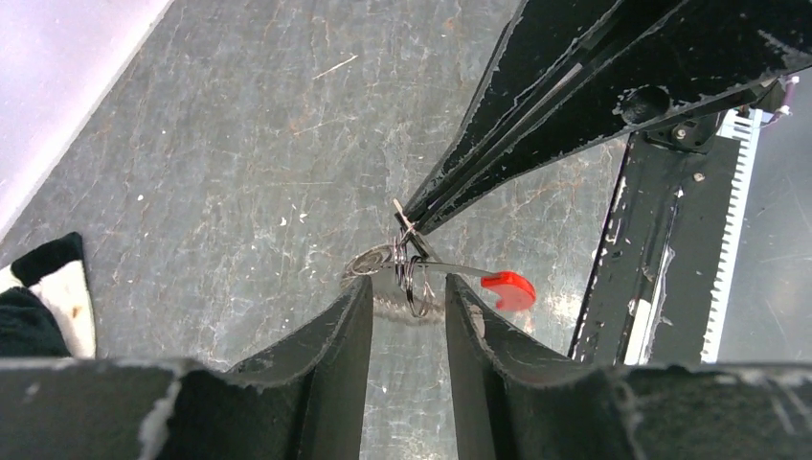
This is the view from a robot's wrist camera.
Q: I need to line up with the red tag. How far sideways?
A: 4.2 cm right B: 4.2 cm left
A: A
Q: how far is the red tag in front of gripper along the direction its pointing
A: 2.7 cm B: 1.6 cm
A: B
